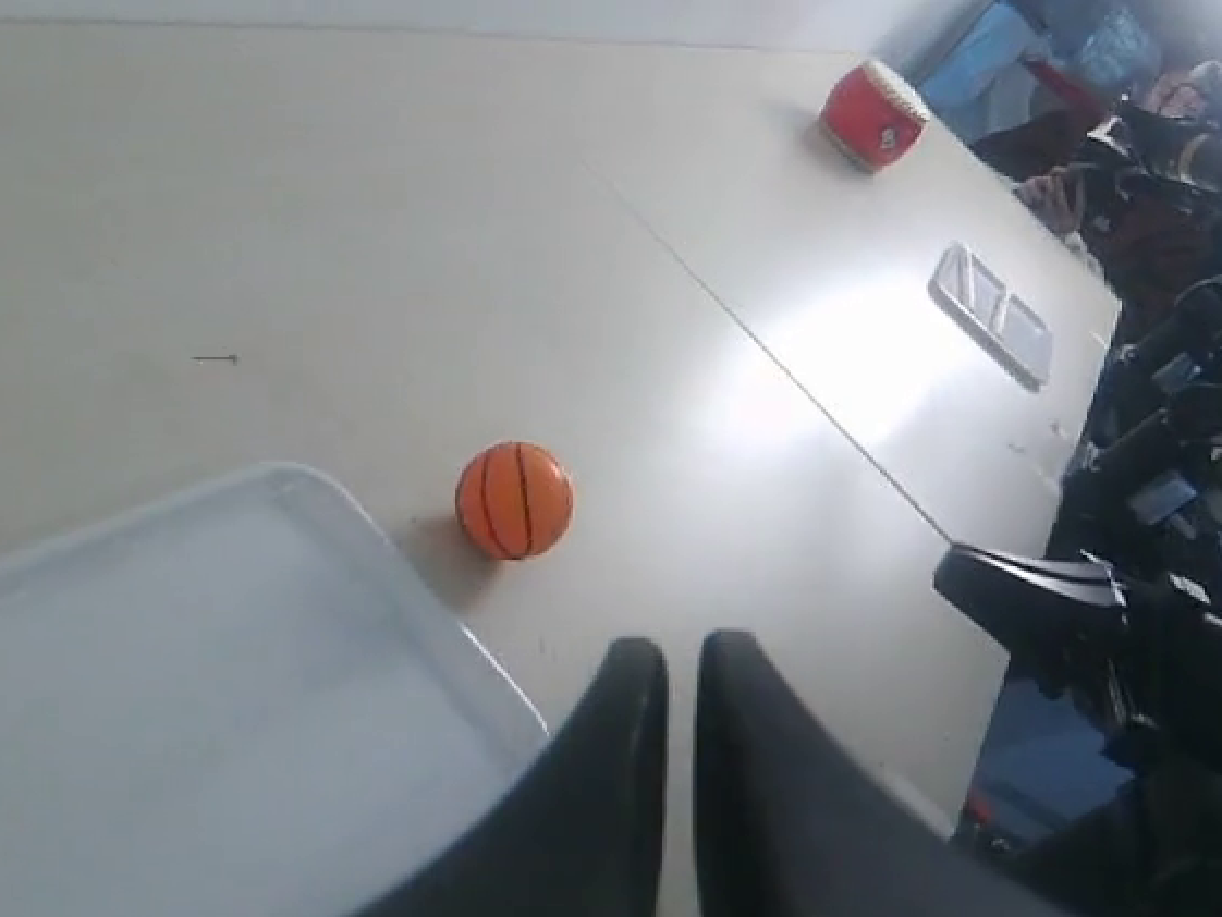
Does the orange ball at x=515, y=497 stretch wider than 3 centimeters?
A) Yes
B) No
A

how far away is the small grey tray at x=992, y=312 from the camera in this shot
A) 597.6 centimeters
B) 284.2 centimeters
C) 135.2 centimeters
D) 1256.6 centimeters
C

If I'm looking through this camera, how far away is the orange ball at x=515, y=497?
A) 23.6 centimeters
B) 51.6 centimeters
B

